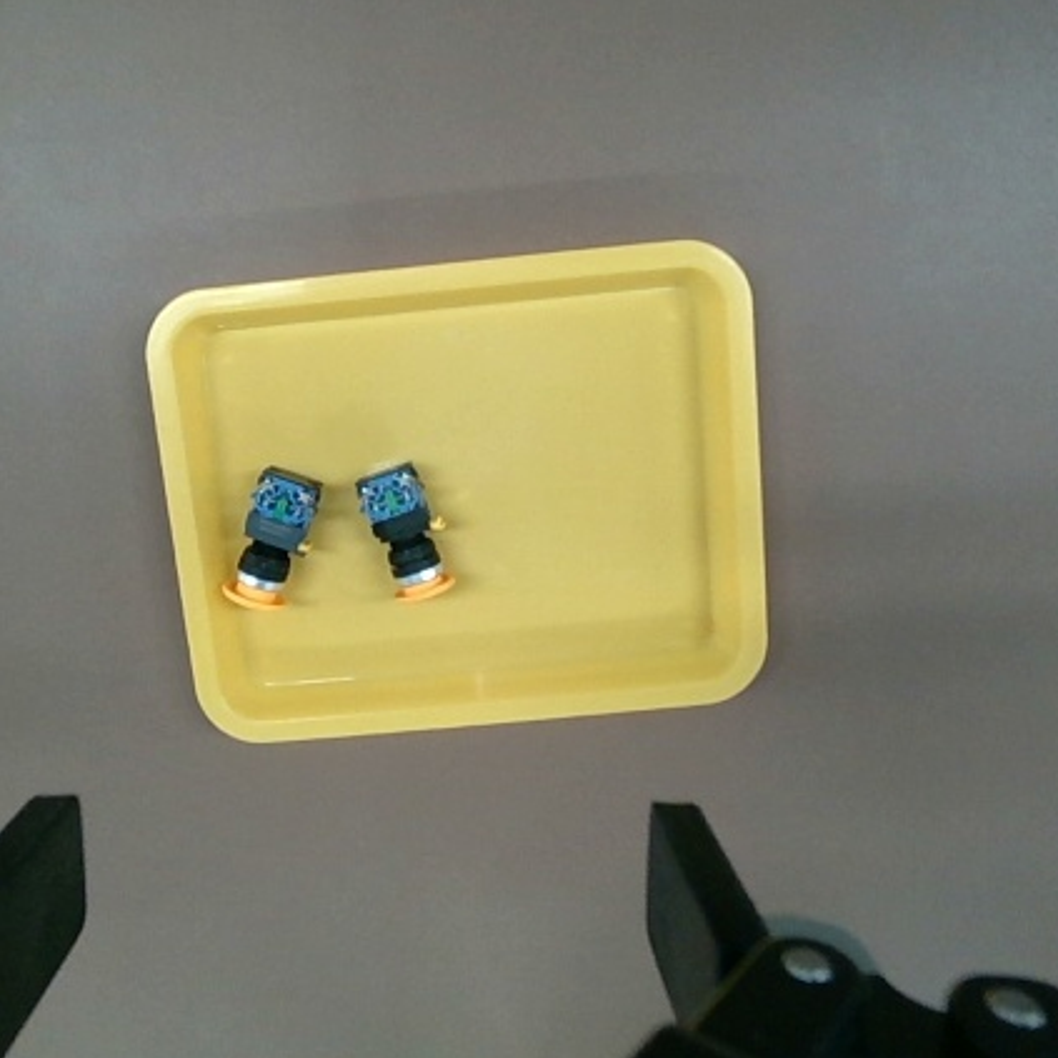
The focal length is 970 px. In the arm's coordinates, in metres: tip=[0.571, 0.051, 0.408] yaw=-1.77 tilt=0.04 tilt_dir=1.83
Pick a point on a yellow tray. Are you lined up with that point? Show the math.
Yellow tray: at (611, 446)
Going straight down, the gripper lands at: (440, 483)
Gap right in the image ≈ 0.100 m
Gap up in the image ≈ 0.021 m
Image right, in the arm's axes = (cos(yaw), sin(yaw)) = (cos(-1.77), sin(-1.77)) = (-0.198, -0.980)
Image up, in the arm's axes = (-sin(yaw), cos(yaw)) = (0.980, -0.198)
Move = gap right * image right + gap up * image up = 0.100 * (-0.198, -0.980) + 0.021 * (0.980, -0.198) = (0.001, -0.102) m
Target = tip + move = (0.571, 0.051) + (0.001, -0.102) = (0.572, -0.051) m
Distance to move = sqrt(0.001^2 + (-0.102)^2) = 0.102 m
Lined up (within 0.02 m)? 0.102 >= 0.02, so no
